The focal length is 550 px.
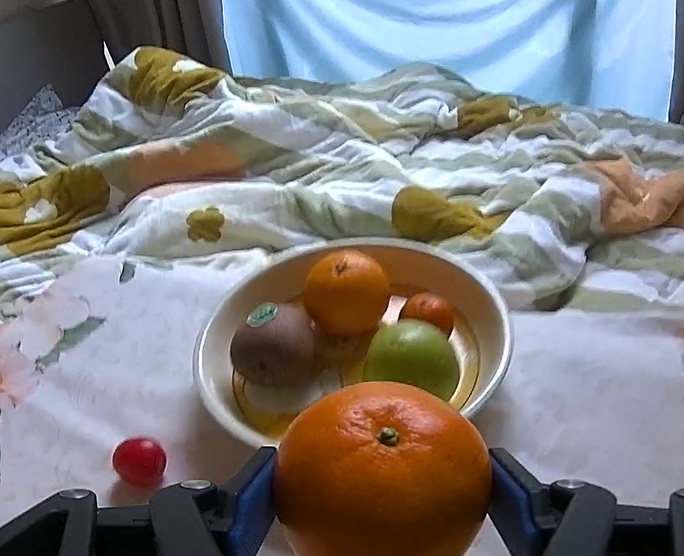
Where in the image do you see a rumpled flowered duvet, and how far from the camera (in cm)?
(372, 167), 89.6 cm

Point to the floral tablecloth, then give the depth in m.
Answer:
(632,390), 0.309 m

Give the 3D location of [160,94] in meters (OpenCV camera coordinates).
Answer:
(-0.395, -0.403, 1.121)

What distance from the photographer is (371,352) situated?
11.96 inches

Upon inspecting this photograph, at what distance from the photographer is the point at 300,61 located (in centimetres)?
161.1

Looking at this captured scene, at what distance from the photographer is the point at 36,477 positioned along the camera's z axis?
12.17 inches

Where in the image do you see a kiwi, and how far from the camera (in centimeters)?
(271,346), 32.3 centimeters

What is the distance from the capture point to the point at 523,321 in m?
0.39

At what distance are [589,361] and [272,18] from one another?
1540 millimetres

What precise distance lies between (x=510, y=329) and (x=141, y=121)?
105.0 cm

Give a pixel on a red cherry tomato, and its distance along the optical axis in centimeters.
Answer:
[138, 459], 29.2 centimeters

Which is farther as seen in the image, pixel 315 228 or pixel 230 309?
pixel 315 228

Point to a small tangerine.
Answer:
(429, 312)

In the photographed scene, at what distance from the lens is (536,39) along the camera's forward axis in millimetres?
1328

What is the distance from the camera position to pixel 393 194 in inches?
31.72

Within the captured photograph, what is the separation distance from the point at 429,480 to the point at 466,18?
149.7 centimetres

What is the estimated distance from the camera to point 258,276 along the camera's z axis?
397 mm

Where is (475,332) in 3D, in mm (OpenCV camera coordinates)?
(87, 35, 354)

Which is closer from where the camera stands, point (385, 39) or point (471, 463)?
point (471, 463)

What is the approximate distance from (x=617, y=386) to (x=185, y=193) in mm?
756

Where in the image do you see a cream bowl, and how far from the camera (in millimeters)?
[491, 308], 343 millimeters

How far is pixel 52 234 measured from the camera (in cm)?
97.2

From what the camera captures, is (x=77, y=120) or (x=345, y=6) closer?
(x=77, y=120)
